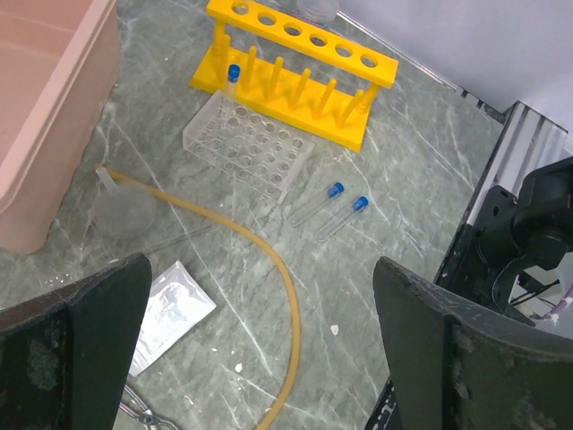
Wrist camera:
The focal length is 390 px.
### Tell me if the surface at [487, 281] is nearer to the camera than 10 in. Return a boolean.
false

### Between the surface at [47, 311] and the surface at [344, 228], what's the distance? Use inches. Reply in plain English.
~15.4 in

### quick check: the surface at [414, 344] or the surface at [344, 228] closer to cam? Reply in plain English.
The surface at [414, 344] is nearer.

### Could you check if the surface at [47, 311] is closer to the camera than 1.9 in? Return a boolean.
false

### If I'm looking through this camera, how far away is the surface at [568, 21]? Use inches. Reply in plain English.
20.5 in.

### How far off is the surface at [176, 79] from whoever took this picture? Use inches. Reply in plain English.
Its depth is about 19.2 in.

